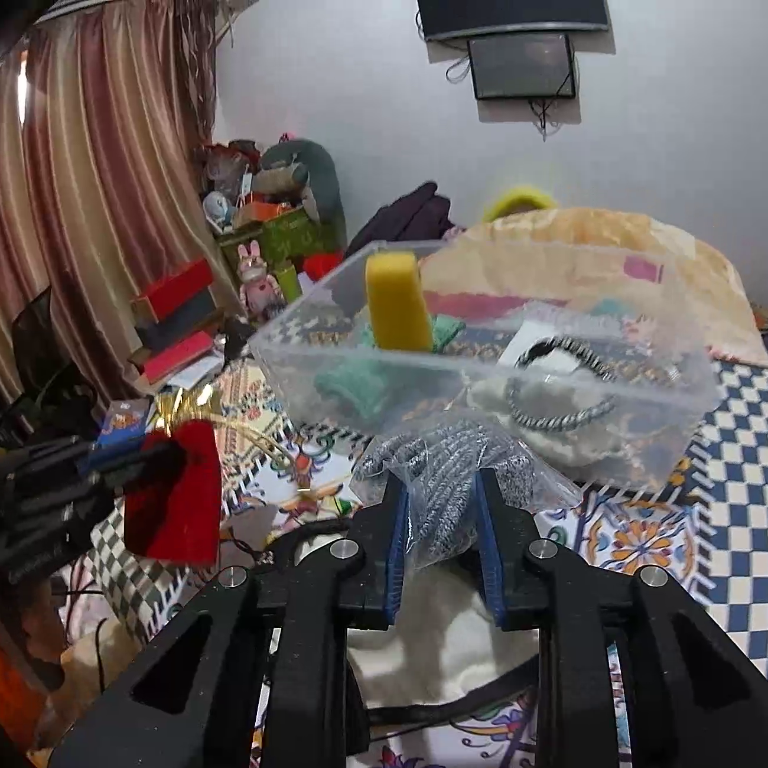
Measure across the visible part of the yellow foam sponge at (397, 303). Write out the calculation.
Real span ~ 3.5 cm
Edges: (368, 309), (423, 298)
Span in the image = sqrt((423 - 368)**2 + (309 - 298)**2) = 56 px
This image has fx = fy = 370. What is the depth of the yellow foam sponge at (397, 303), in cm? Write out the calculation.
Distance = focal length * real span / span in the image = 370 * 3.5 / 56 = 23.1 cm
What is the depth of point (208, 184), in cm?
149.6
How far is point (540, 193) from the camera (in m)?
1.33
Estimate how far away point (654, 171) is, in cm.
106.8
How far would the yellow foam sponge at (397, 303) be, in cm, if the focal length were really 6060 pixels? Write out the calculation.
Distance = focal length * real span / span in the image = 6060 * 3.5 / 56 = 378.8 cm
